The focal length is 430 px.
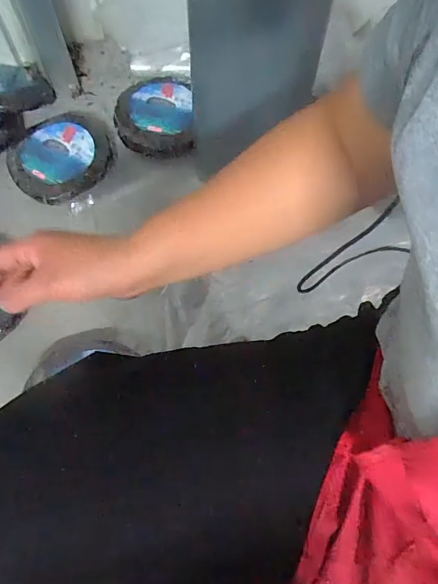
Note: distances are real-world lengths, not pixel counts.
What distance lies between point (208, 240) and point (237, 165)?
69 millimetres

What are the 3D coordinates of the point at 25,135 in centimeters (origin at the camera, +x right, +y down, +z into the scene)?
(-42.1, -33.9, 92.4)

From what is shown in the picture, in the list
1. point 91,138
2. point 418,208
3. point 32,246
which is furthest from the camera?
point 91,138

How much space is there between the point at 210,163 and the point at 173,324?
1.344 feet

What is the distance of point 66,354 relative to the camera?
28.29 inches

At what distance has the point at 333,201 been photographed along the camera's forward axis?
38.5cm

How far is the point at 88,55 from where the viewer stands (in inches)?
43.03

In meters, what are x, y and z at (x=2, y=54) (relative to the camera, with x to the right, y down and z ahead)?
(-0.520, -0.569, 1.022)

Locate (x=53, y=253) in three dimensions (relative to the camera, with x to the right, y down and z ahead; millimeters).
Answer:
(-142, -33, 365)

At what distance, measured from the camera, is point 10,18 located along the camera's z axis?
0.973 meters

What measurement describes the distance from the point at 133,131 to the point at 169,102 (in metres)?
0.109

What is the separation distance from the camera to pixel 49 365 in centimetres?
70.1

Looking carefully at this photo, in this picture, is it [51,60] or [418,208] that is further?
[51,60]

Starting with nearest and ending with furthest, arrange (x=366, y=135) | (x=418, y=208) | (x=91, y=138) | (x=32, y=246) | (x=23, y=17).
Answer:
1. (x=418, y=208)
2. (x=366, y=135)
3. (x=32, y=246)
4. (x=91, y=138)
5. (x=23, y=17)

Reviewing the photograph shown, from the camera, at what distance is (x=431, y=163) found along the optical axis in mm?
185

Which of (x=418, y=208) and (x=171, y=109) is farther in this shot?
(x=171, y=109)

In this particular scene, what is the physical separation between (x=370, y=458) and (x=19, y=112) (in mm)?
1006

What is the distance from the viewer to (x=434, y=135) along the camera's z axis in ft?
0.614

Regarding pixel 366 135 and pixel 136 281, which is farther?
pixel 136 281

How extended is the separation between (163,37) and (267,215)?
1.018 meters

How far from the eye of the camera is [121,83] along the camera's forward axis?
1083 millimetres

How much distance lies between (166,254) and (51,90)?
2.791 ft

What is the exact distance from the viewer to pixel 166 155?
0.957 metres
